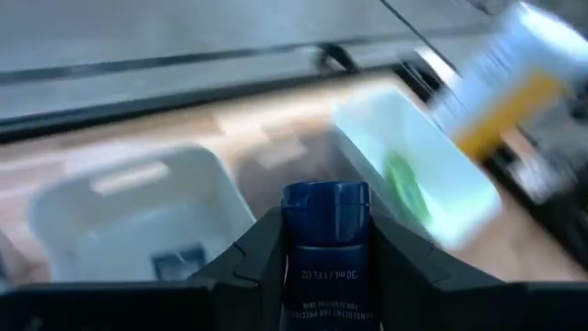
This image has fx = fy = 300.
Q: Guess the length of the dark-blue cap. Use cm. Leave out the unit.
A: 2.5
Q: will need to grip the dark-blue cap, how wide is it
Use cm. Leave out the unit.
A: 1.8
Q: Which one is closer to the lens, the dark-blue cap or the pale beige plastic bin, in this image?
A: dark-blue cap
